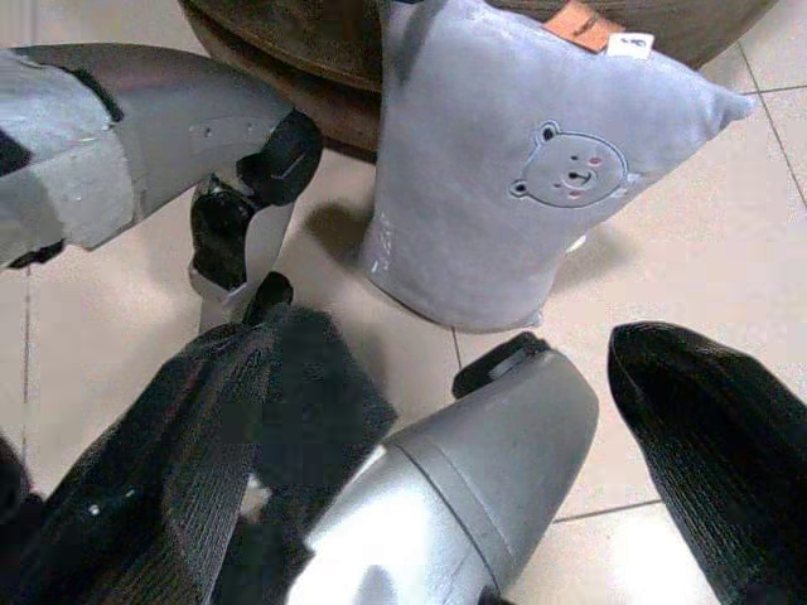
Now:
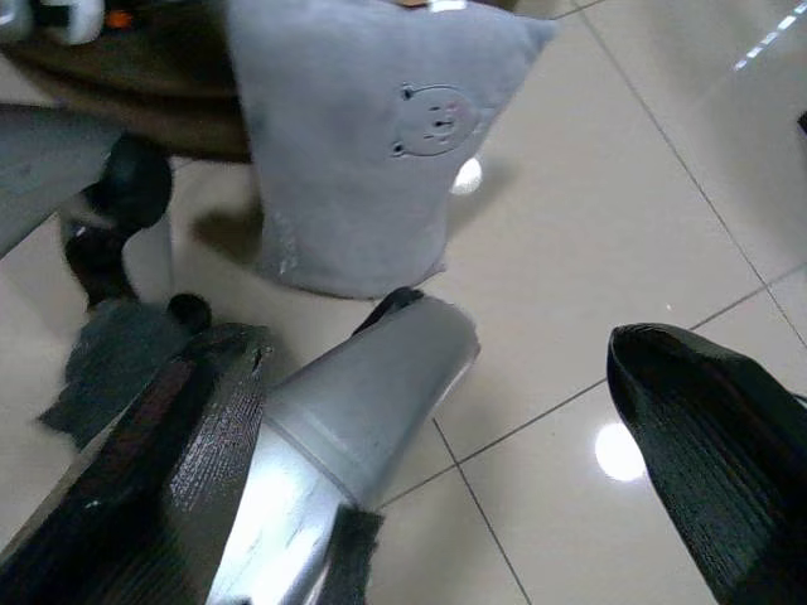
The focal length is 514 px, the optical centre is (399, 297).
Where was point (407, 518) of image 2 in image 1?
hidden
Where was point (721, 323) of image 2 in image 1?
out of view
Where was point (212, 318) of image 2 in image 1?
[292, 301]
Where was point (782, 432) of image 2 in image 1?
on the gripper
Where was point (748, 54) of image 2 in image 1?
out of view
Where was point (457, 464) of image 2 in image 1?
hidden
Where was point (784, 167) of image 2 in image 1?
out of view
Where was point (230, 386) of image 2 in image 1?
on the gripper
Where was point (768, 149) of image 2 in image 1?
out of view
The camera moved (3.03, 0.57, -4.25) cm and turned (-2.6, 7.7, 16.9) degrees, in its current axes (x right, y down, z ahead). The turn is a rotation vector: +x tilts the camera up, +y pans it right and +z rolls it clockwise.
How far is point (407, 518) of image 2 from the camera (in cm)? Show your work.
In image 1: hidden, so can't triangulate
Depth by eye ≈ 67.3 cm
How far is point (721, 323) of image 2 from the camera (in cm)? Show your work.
In image 1: out of view, so can't triangulate
Depth by eye ≈ 77.4 cm
